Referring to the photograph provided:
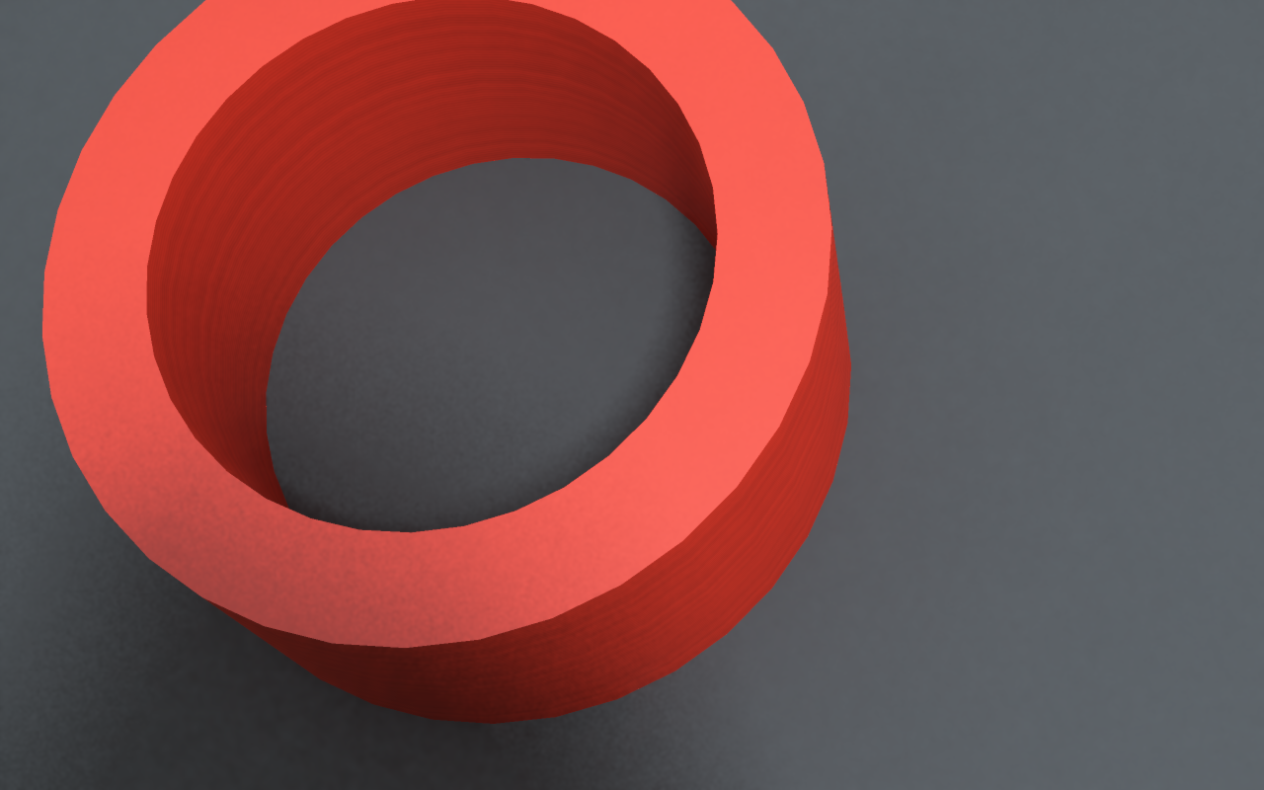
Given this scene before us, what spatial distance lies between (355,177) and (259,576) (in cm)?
8.2

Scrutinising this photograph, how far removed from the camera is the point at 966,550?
0.277 m

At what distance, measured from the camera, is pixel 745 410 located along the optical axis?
238 mm

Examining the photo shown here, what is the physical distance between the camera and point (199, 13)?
10.66 inches

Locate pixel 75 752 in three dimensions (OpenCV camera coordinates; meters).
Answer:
(-0.082, 0.053, 0.287)

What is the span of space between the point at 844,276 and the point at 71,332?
113 millimetres

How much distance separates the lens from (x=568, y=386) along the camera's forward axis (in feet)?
0.968

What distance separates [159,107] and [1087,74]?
139mm

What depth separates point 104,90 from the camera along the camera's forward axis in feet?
1.072

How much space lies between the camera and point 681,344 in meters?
0.294

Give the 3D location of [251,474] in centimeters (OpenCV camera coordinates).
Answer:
(-5.4, 1.1, 27.9)

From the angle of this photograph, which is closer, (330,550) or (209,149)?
(330,550)

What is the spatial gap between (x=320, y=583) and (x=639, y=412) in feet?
0.227

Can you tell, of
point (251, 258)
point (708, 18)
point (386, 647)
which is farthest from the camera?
point (251, 258)

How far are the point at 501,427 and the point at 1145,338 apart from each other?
0.096 m

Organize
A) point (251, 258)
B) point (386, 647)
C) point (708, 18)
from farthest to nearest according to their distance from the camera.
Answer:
point (251, 258) → point (708, 18) → point (386, 647)

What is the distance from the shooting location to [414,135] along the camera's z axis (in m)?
0.299

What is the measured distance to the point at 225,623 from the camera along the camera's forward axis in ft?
0.952

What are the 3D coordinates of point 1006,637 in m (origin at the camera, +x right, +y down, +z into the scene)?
(0.052, 0.034, 0.272)

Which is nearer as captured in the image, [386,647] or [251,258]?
[386,647]

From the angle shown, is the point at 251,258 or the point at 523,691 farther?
the point at 251,258

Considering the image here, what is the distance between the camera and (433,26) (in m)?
0.272
